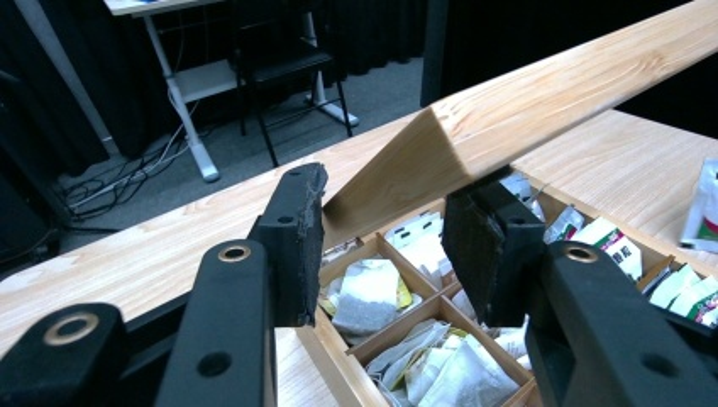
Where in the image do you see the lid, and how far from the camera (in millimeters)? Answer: (544,102), 70 millimeters
